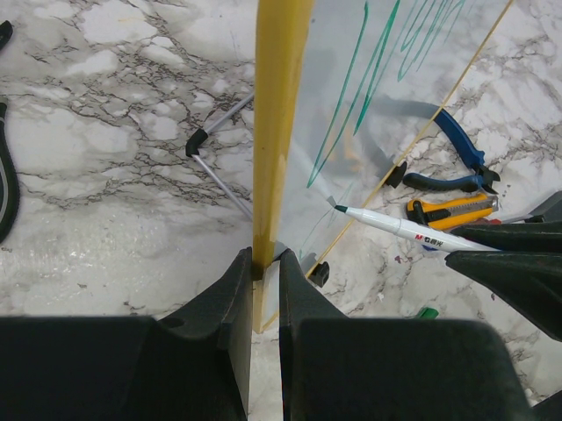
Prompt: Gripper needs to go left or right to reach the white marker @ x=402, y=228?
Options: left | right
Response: right

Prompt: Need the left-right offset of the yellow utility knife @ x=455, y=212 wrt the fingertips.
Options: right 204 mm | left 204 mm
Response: right 204 mm

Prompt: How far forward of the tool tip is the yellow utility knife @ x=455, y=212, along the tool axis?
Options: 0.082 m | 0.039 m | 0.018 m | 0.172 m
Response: 0.172 m

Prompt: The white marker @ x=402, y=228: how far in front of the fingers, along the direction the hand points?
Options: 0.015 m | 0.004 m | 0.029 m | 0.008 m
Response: 0.029 m

